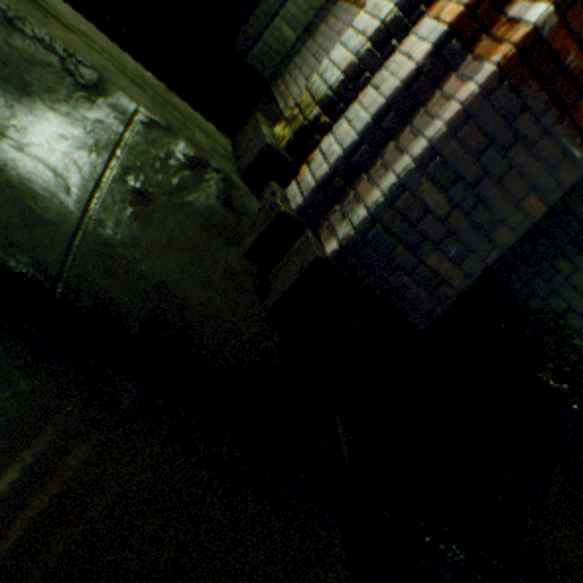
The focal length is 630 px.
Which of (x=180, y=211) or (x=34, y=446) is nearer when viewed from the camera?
(x=34, y=446)

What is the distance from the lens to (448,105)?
2810mm

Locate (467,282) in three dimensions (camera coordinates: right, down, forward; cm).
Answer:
(87, -2, 307)

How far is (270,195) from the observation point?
10.6 feet

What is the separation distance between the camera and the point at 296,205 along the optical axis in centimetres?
313

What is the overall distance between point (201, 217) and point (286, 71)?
170 inches

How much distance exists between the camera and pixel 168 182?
9.74ft

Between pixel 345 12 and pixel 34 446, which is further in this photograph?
pixel 345 12

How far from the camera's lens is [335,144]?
3.16 metres

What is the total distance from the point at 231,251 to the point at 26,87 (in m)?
0.99

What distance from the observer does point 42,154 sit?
8.47 ft

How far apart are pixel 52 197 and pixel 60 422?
38.6 inches

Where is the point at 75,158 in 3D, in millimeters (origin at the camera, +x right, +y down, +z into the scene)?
(-827, -482, 2683)

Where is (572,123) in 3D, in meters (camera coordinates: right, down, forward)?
(1.21, -0.69, 2.78)

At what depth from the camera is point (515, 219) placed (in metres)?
2.95

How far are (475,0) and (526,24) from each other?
27 cm

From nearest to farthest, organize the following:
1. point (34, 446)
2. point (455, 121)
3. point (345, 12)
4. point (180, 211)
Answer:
point (34, 446) < point (455, 121) < point (180, 211) < point (345, 12)

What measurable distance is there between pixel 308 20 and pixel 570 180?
16.5 feet

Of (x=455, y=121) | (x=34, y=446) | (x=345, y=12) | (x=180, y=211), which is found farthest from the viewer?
(x=345, y=12)

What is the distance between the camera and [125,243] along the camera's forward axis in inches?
101

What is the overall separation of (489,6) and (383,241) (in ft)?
3.38

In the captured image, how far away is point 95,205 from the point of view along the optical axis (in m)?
2.61

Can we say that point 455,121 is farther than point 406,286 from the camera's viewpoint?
No
